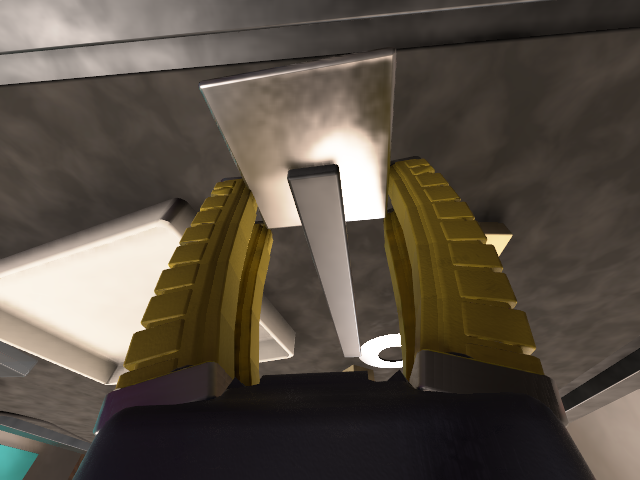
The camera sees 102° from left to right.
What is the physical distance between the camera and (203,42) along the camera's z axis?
0.200 m

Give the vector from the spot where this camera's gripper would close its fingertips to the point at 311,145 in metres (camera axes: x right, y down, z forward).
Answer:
(-0.005, -0.021, -0.037)

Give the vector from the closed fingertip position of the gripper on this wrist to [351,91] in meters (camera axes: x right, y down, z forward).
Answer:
(0.009, -0.035, -0.054)

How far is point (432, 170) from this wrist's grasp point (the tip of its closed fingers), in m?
0.058

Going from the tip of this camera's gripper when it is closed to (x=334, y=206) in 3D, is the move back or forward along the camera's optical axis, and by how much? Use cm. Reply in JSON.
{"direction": "back", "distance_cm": 1.8}

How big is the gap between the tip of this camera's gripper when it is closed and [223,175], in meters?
0.165

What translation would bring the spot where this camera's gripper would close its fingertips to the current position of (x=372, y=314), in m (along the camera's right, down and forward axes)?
(0.086, 0.143, 0.286)

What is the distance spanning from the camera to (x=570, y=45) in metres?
0.192

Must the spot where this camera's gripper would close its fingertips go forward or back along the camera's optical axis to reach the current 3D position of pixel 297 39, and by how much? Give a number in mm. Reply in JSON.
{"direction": "forward", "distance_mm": 52}

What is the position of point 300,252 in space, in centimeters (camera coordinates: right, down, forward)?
(-2.6, 1.6, 33.8)

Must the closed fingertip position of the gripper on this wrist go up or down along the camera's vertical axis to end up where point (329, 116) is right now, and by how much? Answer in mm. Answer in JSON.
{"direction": "up", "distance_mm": 29}

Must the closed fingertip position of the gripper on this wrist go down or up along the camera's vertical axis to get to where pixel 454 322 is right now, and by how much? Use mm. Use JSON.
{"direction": "down", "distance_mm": 38}

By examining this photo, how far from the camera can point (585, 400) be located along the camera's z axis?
630 mm

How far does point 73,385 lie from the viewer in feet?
2.197

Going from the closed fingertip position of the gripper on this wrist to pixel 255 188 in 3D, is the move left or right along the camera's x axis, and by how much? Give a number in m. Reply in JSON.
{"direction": "left", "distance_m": 0.034}

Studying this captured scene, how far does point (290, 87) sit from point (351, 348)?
11.53 inches

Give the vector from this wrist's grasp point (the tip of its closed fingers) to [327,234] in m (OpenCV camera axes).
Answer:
(0.002, 0.015, -0.001)

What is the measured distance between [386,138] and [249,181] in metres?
0.065

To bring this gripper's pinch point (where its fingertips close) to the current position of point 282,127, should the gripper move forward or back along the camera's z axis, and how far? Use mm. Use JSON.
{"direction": "back", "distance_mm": 43}

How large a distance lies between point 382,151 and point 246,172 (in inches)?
2.45
